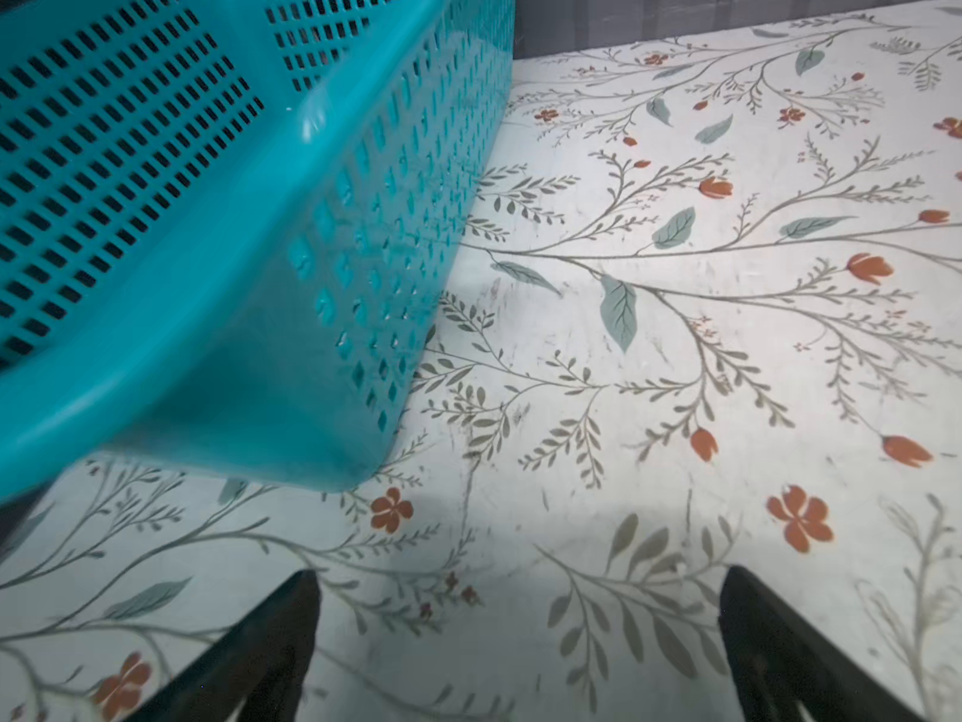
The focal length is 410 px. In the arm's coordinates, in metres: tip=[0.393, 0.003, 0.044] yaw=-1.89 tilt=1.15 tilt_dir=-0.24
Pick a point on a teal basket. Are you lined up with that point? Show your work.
Teal basket: pixel (127, 218)
Where the gripper would land if lowered straight down: (531, 616)
Gap right in the picture ≈ -0.222 m
Gap up in the picture ≈ 0.188 m
Picture right, in the arm's axes = (cos(yaw), sin(yaw)) = (cos(-1.89), sin(-1.89)) = (-0.314, -0.949)
Picture up, in the arm's axes = (-sin(yaw), cos(yaw)) = (0.949, -0.314)
Move = gap right × picture right + gap up × picture up = -0.222 × (-0.314, -0.949) + 0.188 × (0.949, -0.314) = (0.248, 0.152) m
Target = tip + move = (0.393, 0.003) + (0.248, 0.152) = (0.641, 0.155) m
Distance to move = √(0.248² + 0.152²) = 0.291 m
Lined up (within 0.02 m)? 0.291 ≥ 0.02, so no
